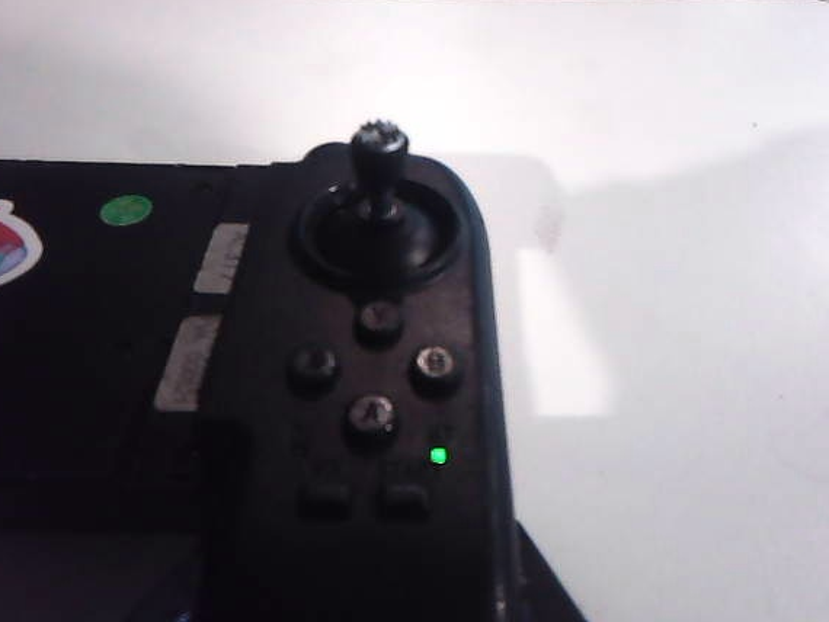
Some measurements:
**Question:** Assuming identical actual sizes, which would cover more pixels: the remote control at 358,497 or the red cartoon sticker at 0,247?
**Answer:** The remote control.

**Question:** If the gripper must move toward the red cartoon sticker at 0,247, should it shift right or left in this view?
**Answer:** Left.

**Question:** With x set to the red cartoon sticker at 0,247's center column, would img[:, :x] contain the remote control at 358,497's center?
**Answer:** No.

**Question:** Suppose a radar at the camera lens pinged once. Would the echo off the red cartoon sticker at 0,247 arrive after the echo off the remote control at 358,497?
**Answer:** Yes.

